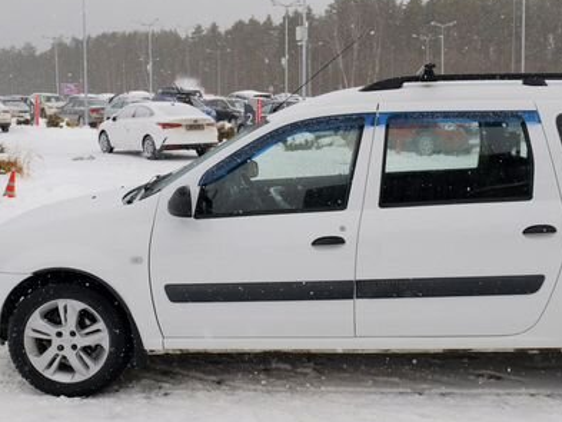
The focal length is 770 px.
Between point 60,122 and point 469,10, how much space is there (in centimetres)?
4673

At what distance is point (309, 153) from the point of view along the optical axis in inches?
181

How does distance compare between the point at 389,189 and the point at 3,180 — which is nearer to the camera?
the point at 389,189

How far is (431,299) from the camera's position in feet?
13.9

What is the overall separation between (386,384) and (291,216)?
4.02 feet

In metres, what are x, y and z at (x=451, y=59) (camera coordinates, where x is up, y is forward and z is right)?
(13.78, 68.04, 15.47)

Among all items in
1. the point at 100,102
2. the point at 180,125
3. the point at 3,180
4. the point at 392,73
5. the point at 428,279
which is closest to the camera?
the point at 428,279

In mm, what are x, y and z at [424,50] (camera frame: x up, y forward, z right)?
(14939, 69929, 13318)

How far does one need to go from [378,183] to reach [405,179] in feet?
0.52

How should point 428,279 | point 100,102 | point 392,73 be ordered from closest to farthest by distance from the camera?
point 428,279, point 100,102, point 392,73

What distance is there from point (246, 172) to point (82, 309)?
1.23 m

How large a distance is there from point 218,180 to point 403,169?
3.50 ft

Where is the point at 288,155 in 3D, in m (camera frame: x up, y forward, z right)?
(0.34, 4.61, 0.04)

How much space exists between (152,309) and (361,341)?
119 cm

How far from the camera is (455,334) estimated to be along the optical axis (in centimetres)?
428

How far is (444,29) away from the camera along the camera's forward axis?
6908cm

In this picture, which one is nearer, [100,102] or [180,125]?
[180,125]

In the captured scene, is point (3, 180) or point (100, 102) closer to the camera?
point (3, 180)

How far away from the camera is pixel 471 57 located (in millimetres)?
70769

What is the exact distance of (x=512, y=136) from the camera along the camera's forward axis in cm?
426

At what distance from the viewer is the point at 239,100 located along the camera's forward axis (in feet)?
151

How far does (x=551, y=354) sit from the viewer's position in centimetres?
516

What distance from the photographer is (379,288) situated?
424 cm
